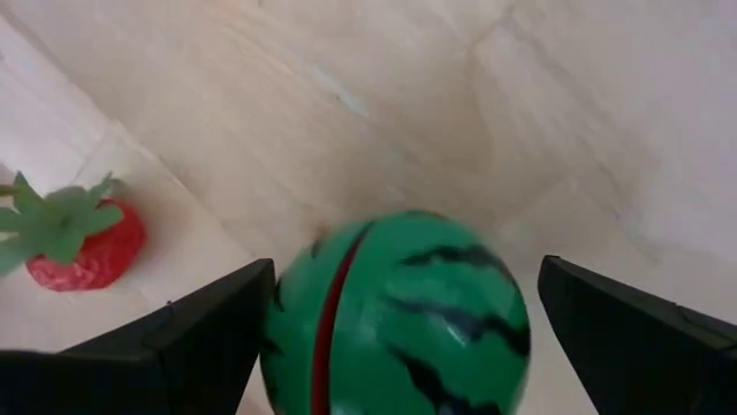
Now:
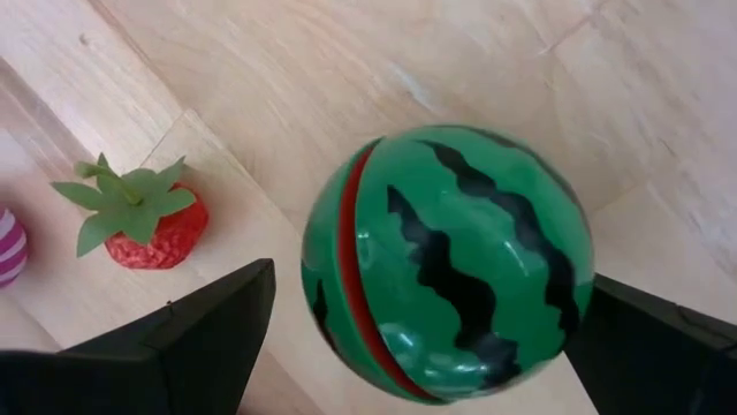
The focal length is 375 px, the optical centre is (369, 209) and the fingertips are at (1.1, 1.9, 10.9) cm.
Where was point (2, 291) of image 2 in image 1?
out of view
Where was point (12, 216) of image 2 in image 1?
out of view
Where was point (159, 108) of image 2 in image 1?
[86, 123]
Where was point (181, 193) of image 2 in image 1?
[108, 209]
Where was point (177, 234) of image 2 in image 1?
[107, 252]
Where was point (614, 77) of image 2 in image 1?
[529, 76]
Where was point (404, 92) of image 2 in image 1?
[334, 99]
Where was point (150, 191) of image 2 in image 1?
[74, 210]
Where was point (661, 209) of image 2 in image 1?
[585, 202]
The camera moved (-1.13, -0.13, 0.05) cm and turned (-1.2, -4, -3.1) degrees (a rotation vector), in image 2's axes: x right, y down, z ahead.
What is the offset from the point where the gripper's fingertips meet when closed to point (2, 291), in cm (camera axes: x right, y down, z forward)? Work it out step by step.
In image 1: out of view, so can't triangulate
Estimated depth ≈ 17.7 cm
Right of the camera ≈ -17.5 cm
Down from the camera ≈ 3.9 cm
From the fingertips = (right, down, depth) - fingertips = (-17.5, 3.9, 17.7) - (1.1, 1.9, 10.9) = (-18.6, 2.0, 6.8) cm
If I closed now, would that point be between the fingertips? no
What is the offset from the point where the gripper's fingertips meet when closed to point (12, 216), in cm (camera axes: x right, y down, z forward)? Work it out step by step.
In image 1: out of view, so can't triangulate
Estimated depth ≈ 15.2 cm
Right of the camera ≈ -14.7 cm
Down from the camera ≈ 0.3 cm
From the fingertips = (right, down, depth) - fingertips = (-14.7, 0.3, 15.2) - (1.1, 1.9, 10.9) = (-15.8, -1.6, 4.3) cm
If I closed now, would that point be between the fingertips? no
